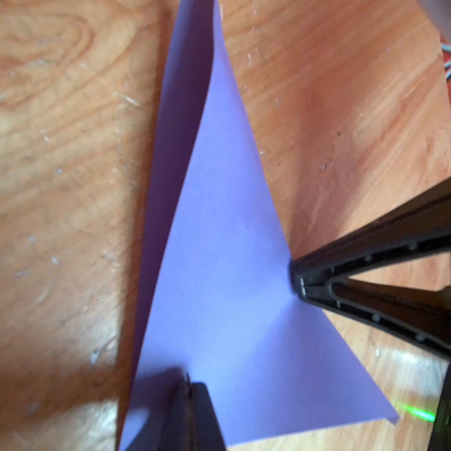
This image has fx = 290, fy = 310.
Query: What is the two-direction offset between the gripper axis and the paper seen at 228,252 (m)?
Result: right by 0.015 metres, up by 0.034 metres
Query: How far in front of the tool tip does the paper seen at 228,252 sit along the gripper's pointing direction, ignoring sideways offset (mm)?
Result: 32 millimetres
